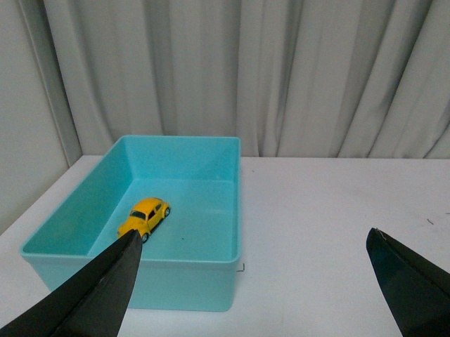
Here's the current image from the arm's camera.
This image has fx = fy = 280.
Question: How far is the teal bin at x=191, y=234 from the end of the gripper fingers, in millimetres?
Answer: approximately 372 millimetres

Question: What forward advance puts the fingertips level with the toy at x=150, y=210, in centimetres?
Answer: approximately 27.2 centimetres

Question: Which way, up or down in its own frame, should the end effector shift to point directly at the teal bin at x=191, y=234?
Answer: down

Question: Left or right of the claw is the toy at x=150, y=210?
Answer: left

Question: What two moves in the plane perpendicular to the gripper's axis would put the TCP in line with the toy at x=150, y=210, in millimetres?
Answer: left: 124 millimetres / down: 201 millimetres

